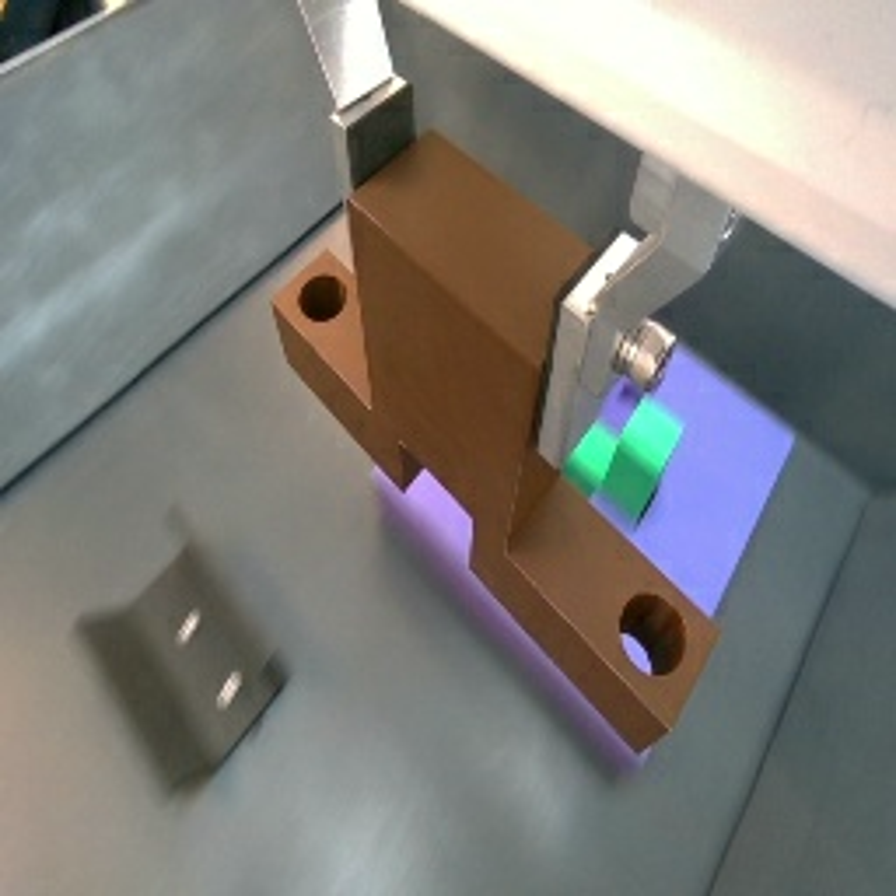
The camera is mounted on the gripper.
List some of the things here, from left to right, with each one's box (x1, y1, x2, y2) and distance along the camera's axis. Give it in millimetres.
1. gray metal bracket: [77, 546, 287, 788], 391 mm
2. purple flat plate: [374, 346, 794, 774], 410 mm
3. green plastic part: [564, 424, 620, 497], 396 mm
4. green plastic part: [602, 399, 682, 522], 363 mm

